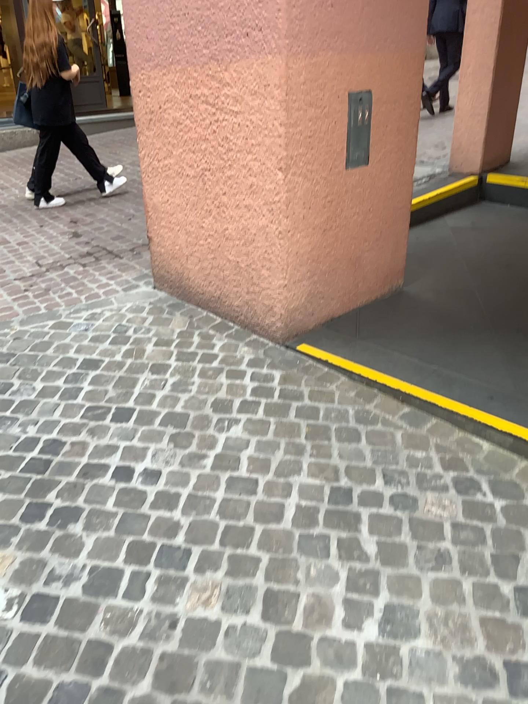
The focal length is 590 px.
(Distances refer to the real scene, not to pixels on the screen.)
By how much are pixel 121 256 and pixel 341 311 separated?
1.62 m

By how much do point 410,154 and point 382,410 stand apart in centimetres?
132

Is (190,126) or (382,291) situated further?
(382,291)

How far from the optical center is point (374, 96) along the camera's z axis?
2531 millimetres

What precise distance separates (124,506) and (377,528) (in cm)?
79

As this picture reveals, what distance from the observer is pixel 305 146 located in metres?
2.35

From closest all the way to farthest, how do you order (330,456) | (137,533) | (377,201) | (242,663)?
(242,663) < (137,533) < (330,456) < (377,201)

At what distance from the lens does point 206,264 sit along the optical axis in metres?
2.81

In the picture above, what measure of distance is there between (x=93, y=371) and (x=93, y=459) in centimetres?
57

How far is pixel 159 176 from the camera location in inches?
113

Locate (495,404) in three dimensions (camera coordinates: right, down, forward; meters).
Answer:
(0.85, 0.22, 2.15)

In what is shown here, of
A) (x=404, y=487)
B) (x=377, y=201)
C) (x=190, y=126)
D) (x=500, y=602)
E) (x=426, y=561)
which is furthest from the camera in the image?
(x=377, y=201)

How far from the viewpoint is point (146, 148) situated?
2.86 m

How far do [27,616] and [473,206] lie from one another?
14.4ft

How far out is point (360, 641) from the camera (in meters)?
1.46

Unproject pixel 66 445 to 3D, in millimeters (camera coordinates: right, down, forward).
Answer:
(-712, 366, 2121)

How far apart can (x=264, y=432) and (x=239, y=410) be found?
0.54ft

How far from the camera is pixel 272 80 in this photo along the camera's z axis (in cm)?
219

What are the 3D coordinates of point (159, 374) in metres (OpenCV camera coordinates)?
(-0.44, 0.13, 2.49)

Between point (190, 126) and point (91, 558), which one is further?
point (190, 126)

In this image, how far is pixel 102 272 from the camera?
11.5 feet

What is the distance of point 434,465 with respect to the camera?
198cm

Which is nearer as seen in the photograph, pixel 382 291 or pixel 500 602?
pixel 500 602
